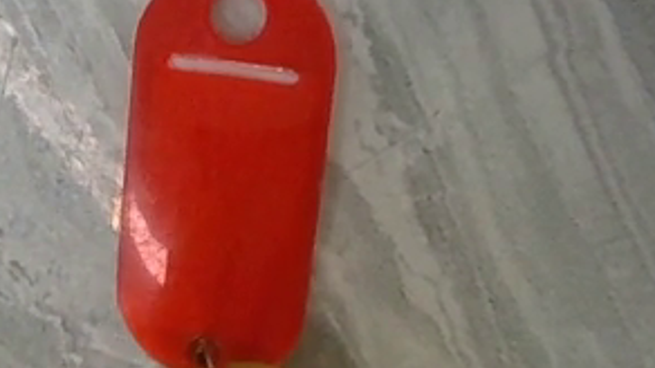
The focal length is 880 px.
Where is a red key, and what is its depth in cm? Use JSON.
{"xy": [232, 97], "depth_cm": 9.3}
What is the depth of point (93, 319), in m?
0.107
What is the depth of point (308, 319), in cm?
10.0
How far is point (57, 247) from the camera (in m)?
0.106
